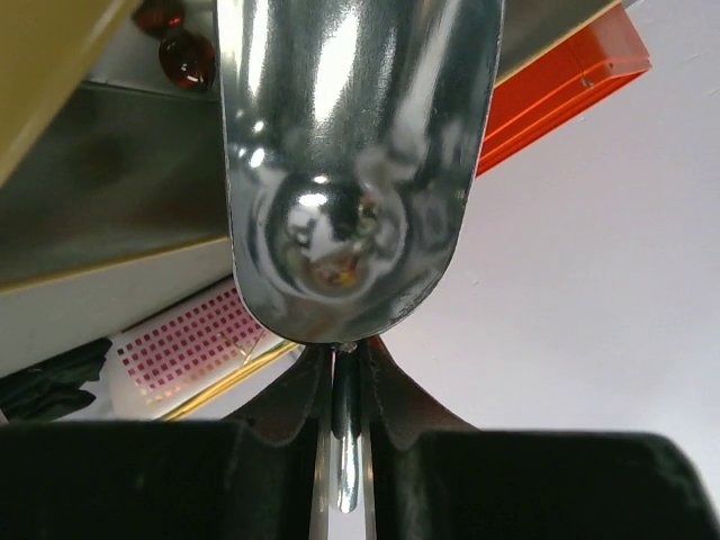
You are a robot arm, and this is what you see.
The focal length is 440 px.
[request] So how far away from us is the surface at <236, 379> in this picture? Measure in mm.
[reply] ~603mm.
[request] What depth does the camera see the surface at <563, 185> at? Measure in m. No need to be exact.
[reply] ~0.47m.
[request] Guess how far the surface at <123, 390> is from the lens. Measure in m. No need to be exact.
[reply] ~0.49m.
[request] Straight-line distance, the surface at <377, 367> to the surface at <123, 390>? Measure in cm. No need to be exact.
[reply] ~48cm.
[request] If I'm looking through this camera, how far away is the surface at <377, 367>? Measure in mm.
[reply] ~104mm.
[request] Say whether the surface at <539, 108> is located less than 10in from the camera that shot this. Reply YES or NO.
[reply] YES.
